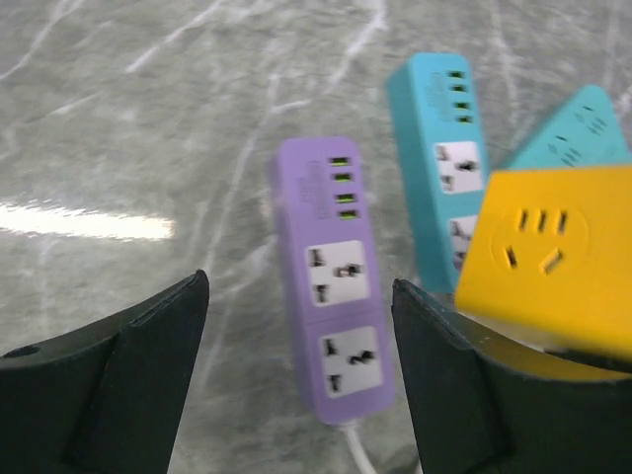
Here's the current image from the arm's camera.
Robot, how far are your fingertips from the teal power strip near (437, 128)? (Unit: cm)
About 15.9 centimeters.
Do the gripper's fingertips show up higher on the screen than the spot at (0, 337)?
Yes.
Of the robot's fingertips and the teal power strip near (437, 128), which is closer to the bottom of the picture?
The robot's fingertips.
